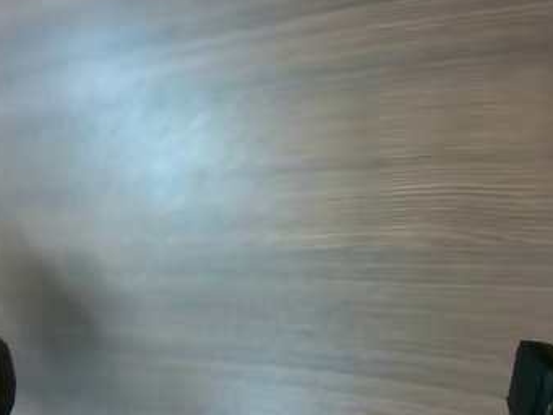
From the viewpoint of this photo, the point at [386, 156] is 32.5cm away.
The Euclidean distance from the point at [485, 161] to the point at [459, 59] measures 6.1cm.
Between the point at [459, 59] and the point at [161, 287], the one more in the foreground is the point at [459, 59].
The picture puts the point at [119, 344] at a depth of 42.6cm.
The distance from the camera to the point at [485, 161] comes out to 30.4cm.
